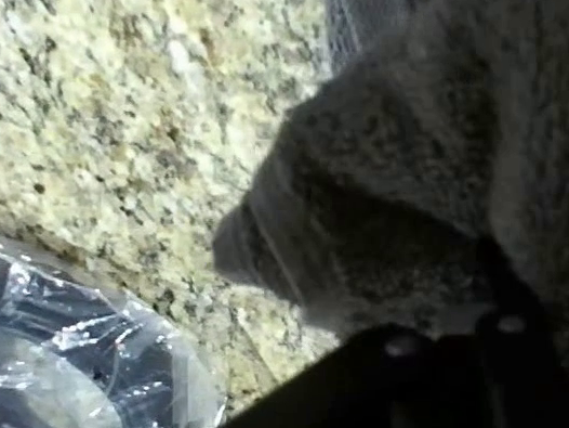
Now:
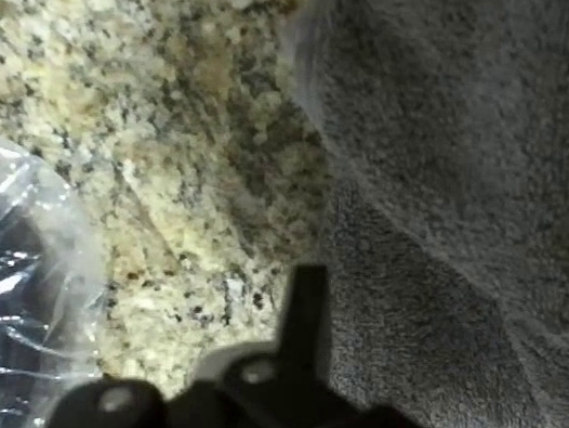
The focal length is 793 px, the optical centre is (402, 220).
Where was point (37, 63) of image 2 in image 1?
[168, 228]
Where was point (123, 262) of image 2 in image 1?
[239, 381]
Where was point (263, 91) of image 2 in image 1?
hidden
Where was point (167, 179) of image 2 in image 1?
[273, 327]
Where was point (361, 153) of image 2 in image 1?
hidden
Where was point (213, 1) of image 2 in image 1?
hidden
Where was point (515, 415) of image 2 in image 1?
out of view
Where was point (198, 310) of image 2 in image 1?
hidden
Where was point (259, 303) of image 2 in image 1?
out of view
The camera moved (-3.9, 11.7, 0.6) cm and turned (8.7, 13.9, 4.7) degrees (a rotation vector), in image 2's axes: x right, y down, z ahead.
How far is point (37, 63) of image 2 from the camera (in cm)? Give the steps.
Match in image 1: (168, 228)
Lens distortion: small
Without the rotation = (168, 228) rotated by (-8.7, -13.9, -4.7) degrees = (-61, 388)
Disparity in y = 388 - 63 = 325 px
Pixels from centre = 388 - 220 = 168 px
Depth = (focal length * move down - pixels from centre * move ahead) / disparity = (793 * 11.7 - 168 * 0.6) / 325 = (9278.1 - 100.8) / 325 = 9177.3 / 325 = 28.2 cm
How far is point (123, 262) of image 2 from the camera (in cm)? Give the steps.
Match in image 1: (239, 381)
Lens distortion: small
Without the rotation = (239, 381) rotated by (-8.7, -13.9, -4.7) degrees = (31, 555)
Disparity in y = 555 - 262 = 293 px
Pixels from centre = 555 - 220 = 335 px
Depth = (focal length * move down - pixels from centre * move ahead) / disparity = (793 * 11.7 - 335 * 0.6) / 293 = (9278.1 - 201) / 293 = 9077.1 / 293 = 31.0 cm
